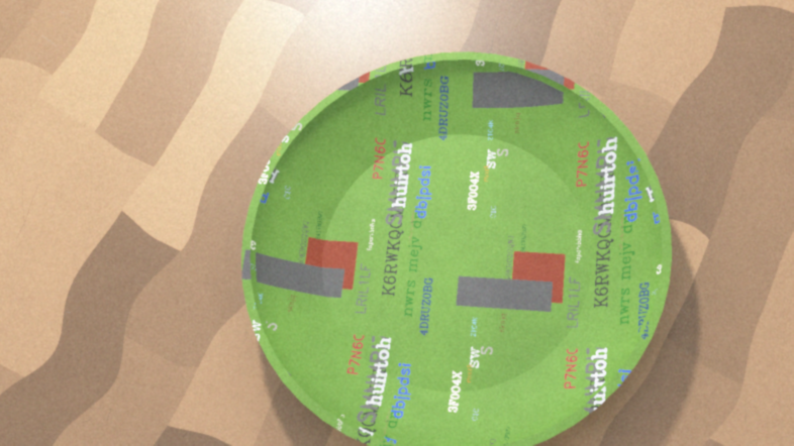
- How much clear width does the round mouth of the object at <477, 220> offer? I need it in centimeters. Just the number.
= 21
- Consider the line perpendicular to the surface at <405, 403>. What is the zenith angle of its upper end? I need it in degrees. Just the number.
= 29
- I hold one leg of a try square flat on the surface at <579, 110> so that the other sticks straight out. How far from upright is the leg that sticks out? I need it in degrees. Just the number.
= 43
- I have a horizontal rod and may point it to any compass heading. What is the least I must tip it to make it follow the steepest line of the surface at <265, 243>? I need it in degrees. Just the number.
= 41
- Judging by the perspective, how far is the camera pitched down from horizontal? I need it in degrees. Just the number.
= 69
